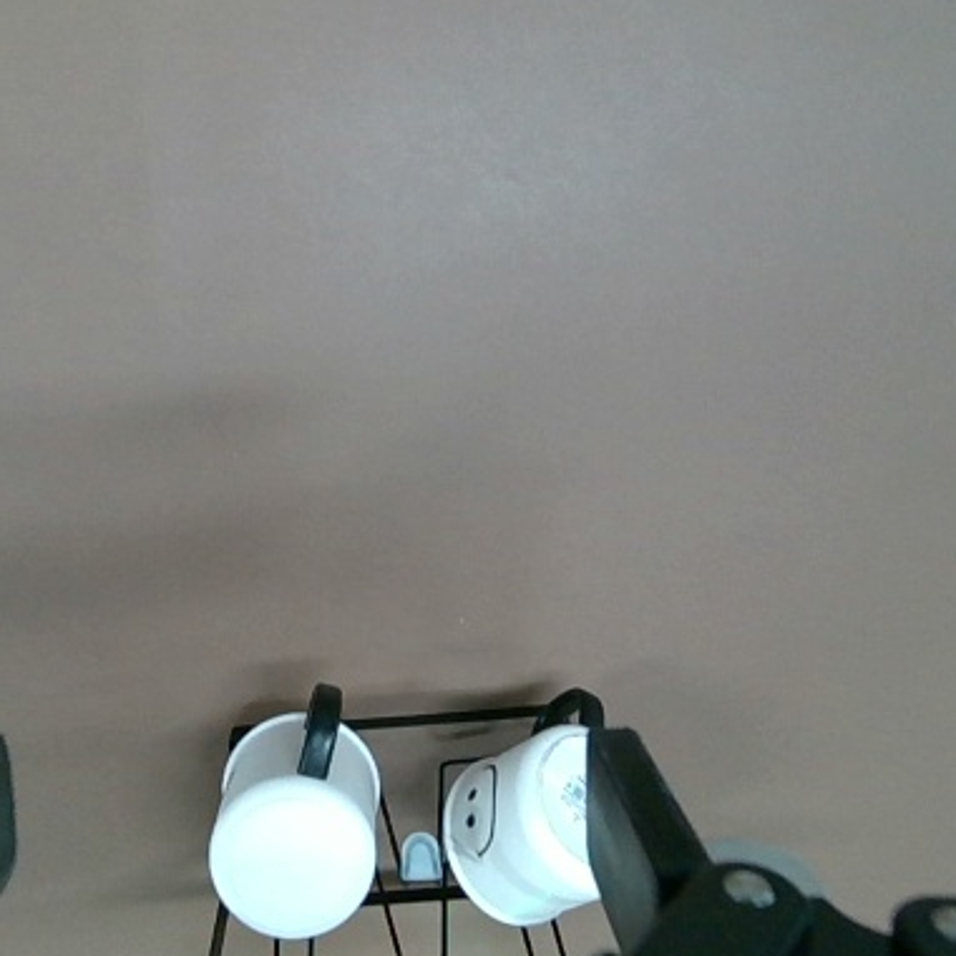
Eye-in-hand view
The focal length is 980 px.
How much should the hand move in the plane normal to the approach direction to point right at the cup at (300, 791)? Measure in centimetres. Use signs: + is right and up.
[-2, -18]

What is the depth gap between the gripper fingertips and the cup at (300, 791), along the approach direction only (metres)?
0.31

